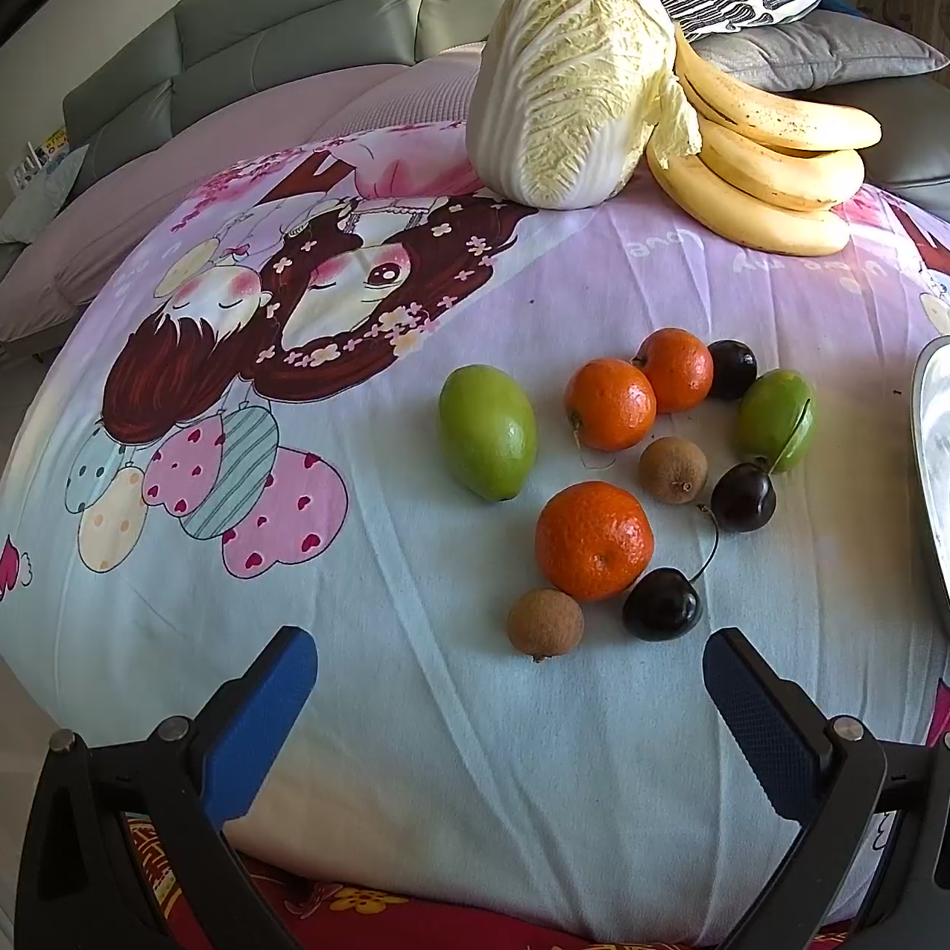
which way does the brown round longan need to move to get to the yellow bananas? left or right? right
Is the brown round longan slimmer than 4 cm? Answer yes or no. yes
Relative to the yellow bananas, tell me if the cartoon-printed cloth at (375, 703) is right or left in the image. left
